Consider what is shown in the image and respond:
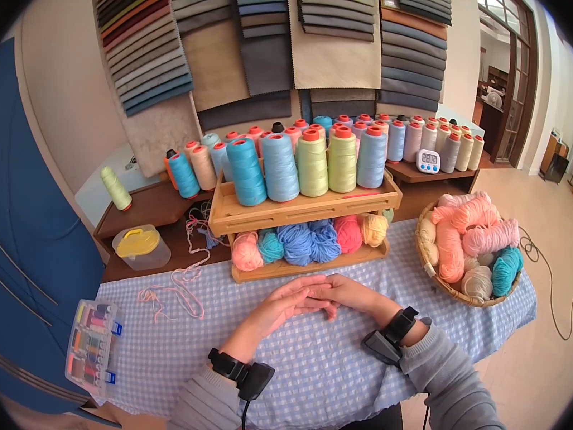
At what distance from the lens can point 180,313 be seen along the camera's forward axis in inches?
15.18

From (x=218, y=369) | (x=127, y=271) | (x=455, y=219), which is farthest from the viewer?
(x=127, y=271)

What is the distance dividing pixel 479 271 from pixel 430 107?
1.585 ft

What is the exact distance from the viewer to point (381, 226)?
15.66 inches

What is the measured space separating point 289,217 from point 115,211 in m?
0.534

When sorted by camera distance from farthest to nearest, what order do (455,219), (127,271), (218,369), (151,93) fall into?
1. (127,271)
2. (151,93)
3. (455,219)
4. (218,369)

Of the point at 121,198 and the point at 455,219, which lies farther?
the point at 121,198

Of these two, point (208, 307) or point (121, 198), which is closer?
point (208, 307)

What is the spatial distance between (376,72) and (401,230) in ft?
1.297

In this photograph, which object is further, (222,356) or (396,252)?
(396,252)

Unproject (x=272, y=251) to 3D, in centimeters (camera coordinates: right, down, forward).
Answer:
(-2.5, 6.7, 40.8)

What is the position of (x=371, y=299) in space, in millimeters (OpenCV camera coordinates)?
(135, 132, 312)

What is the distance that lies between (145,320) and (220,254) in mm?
240

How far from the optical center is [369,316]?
0.351 metres

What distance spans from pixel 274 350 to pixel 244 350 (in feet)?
0.202

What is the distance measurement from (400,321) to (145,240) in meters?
0.539

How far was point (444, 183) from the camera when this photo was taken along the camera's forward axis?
591 mm

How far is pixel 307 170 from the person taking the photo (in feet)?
1.138

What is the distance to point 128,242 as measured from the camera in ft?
1.407

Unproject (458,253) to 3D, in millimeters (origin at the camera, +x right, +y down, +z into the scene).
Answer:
(340, 73, 331)

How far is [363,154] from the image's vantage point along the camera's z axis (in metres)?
0.344

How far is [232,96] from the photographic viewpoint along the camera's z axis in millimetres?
452

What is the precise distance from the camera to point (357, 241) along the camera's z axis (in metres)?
0.404
